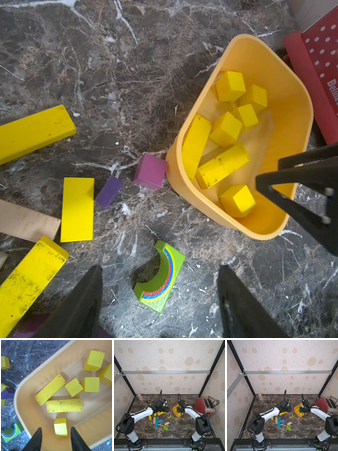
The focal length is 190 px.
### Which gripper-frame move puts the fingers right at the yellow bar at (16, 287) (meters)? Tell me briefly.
About 0.120 metres to the left, 0.068 metres down and 0.038 metres forward.

